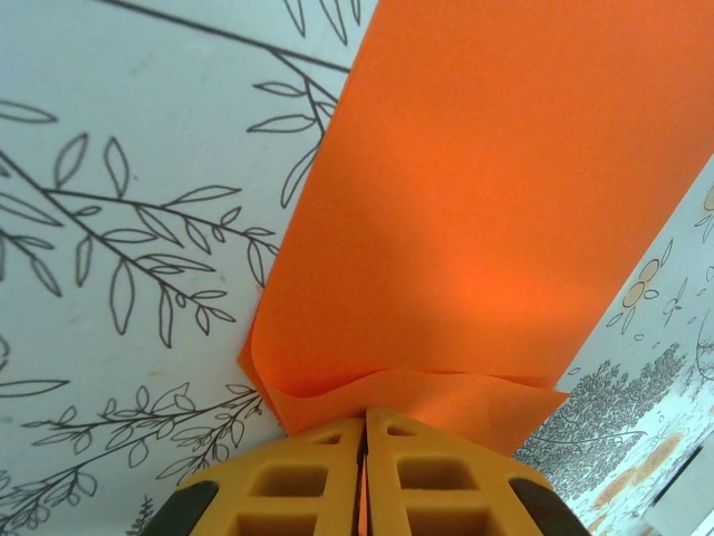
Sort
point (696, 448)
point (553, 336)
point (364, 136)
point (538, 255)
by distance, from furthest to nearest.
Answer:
point (696, 448) > point (553, 336) > point (538, 255) > point (364, 136)

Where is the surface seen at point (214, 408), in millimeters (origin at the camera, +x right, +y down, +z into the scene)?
(-22, 23, 71)

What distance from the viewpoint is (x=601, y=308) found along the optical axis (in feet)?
0.40

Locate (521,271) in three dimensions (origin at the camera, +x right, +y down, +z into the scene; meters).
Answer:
(0.036, 0.001, 0.094)

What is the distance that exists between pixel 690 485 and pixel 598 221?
311 mm

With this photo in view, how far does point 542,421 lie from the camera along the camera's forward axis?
0.13 m

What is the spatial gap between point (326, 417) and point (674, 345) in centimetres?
15.7

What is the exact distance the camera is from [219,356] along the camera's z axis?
6.6 centimetres

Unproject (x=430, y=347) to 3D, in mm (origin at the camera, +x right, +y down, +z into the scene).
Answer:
(16, 16, 91)

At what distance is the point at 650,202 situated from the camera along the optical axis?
108 mm

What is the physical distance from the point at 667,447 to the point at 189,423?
0.949 feet

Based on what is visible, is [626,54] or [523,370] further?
[523,370]

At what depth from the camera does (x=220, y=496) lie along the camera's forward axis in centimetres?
6.0

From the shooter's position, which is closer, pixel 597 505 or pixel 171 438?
pixel 171 438

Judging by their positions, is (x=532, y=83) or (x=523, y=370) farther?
(x=523, y=370)

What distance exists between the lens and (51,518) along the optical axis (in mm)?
65

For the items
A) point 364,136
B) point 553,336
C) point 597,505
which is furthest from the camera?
point 597,505

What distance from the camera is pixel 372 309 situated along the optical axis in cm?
7.7

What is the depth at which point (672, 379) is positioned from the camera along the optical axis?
7.50 inches

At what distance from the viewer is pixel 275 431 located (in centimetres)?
8.0

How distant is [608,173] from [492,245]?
0.108ft

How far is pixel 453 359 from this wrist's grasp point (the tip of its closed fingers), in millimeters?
25

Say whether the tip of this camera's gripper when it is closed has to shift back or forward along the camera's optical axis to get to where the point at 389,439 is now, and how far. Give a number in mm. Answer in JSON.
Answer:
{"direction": "back", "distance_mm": 18}

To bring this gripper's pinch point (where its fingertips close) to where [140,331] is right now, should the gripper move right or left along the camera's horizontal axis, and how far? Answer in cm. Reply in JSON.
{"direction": "left", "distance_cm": 3.0}

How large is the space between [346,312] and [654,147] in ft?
0.26

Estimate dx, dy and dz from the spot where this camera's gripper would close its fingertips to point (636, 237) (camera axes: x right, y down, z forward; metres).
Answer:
(0.071, -0.043, 0.019)

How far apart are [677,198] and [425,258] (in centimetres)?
8.2
